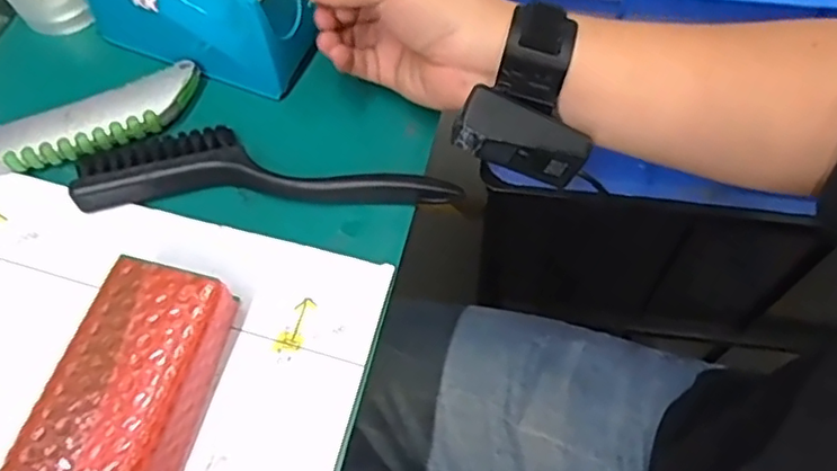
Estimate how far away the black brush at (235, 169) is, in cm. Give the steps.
Opposite edges: (70, 194), (463, 189)
Real size across the view ≈ 23.1 cm
Size in pixels = √((463 - 70)² + (194 - 189)²) = 393 px
Focal length ≈ 680 px
Depth = focal length × real size / size in pixels = 680 × 23.1 / 393 = 40.0 cm
